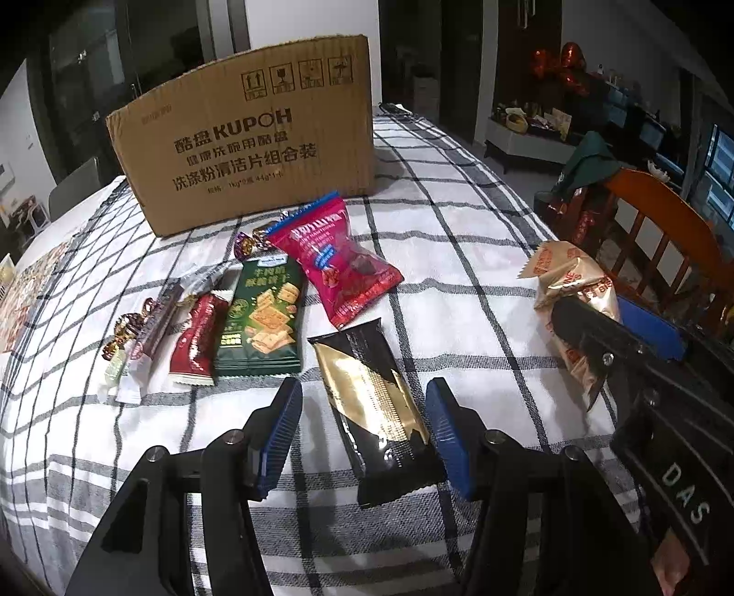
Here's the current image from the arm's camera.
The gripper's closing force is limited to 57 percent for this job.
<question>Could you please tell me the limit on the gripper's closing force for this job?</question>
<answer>The gripper's closing force is limited to 57 percent.</answer>
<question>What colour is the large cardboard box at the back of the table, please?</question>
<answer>The large cardboard box is brown.</answer>
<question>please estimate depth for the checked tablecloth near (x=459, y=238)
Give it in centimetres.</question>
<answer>Approximately 20.6 cm</answer>
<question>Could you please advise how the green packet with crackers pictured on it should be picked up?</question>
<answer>Gently, without crushing the contents.</answer>
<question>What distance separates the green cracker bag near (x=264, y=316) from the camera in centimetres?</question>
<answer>Approximately 15.4 cm</answer>
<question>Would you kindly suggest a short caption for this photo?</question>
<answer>Gripper reaching over wrapped snacks</answer>
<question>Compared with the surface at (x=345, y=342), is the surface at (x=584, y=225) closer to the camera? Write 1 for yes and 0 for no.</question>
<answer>0</answer>
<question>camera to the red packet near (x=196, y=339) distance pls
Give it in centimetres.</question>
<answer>Approximately 14.0 cm</answer>
